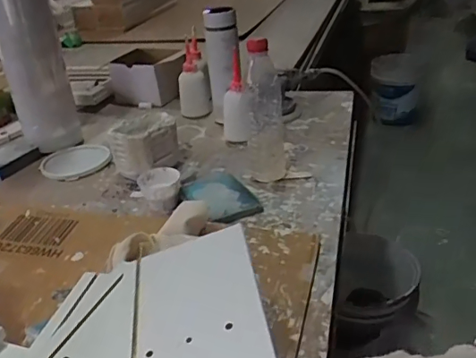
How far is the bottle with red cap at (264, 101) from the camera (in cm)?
81.5
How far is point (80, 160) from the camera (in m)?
0.94
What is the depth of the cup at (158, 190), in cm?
78.8
